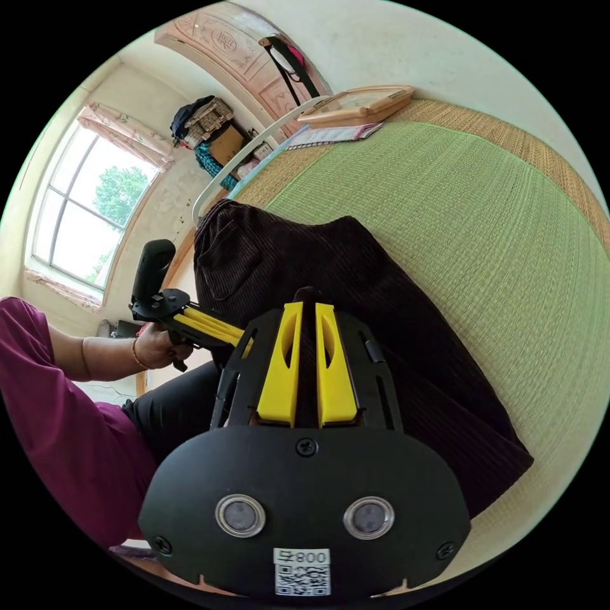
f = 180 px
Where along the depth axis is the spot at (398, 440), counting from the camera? About 4.5cm.
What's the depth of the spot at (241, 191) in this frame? About 63.0cm.
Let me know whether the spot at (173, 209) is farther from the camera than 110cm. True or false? True.
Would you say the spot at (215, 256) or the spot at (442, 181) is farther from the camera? The spot at (215, 256).
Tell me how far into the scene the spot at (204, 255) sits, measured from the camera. About 41.8cm.
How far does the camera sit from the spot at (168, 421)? About 28.7cm.
